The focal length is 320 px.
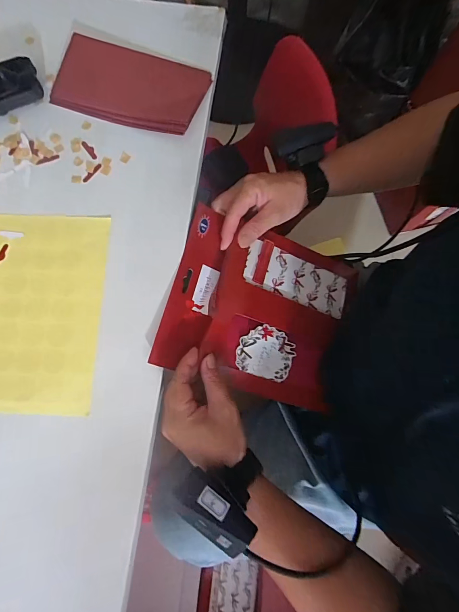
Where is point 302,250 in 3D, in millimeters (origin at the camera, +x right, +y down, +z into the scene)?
(94, -71, 410)

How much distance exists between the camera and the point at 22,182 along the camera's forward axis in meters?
0.371

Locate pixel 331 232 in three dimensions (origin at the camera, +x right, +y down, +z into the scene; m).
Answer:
(0.291, -0.209, 0.907)

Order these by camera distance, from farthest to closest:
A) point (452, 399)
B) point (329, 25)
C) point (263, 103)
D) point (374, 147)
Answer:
point (329, 25), point (263, 103), point (374, 147), point (452, 399)

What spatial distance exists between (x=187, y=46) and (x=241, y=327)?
1.195 ft

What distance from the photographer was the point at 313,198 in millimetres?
395

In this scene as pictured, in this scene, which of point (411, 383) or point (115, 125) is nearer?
point (411, 383)

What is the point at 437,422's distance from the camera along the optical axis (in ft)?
1.026

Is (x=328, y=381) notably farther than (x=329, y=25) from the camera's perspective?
No

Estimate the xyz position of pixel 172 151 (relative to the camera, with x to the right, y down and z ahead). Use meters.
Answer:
(-0.065, -0.178, 0.366)

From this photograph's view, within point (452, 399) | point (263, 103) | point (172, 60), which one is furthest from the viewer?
point (263, 103)

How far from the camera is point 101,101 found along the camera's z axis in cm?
38.5

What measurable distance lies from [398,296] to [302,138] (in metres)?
0.401

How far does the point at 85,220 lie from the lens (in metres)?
0.361

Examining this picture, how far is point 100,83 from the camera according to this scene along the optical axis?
388 millimetres

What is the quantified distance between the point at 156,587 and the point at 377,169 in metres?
0.934

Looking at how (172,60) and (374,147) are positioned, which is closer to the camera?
(374,147)

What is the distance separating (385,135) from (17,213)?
42.7 centimetres

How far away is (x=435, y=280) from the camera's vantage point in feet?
1.273

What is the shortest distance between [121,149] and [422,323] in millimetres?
413

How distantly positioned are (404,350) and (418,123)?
0.831 ft

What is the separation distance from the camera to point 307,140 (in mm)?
636

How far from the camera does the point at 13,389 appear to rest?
32.2cm
